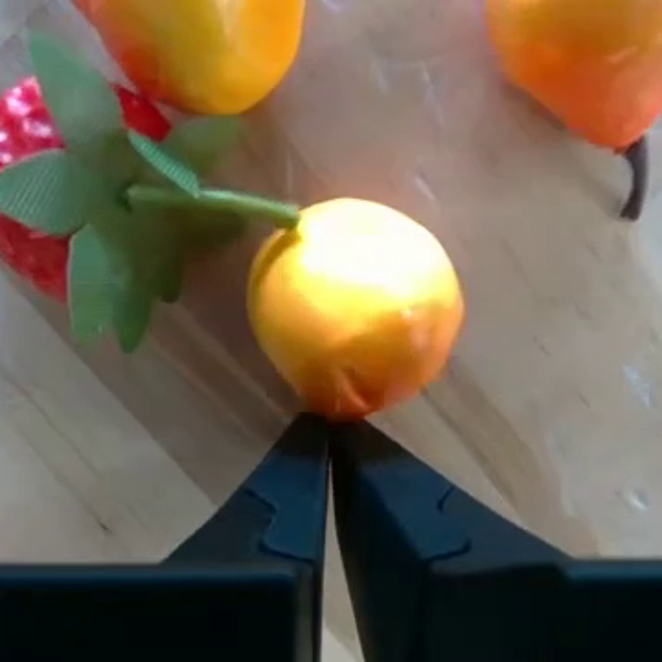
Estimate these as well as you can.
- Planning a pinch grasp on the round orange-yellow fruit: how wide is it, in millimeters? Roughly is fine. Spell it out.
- thirty-one millimetres
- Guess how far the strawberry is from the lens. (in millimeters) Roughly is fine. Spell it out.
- seventy-four millimetres
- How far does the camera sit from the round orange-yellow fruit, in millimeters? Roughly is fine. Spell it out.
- eighty-five millimetres
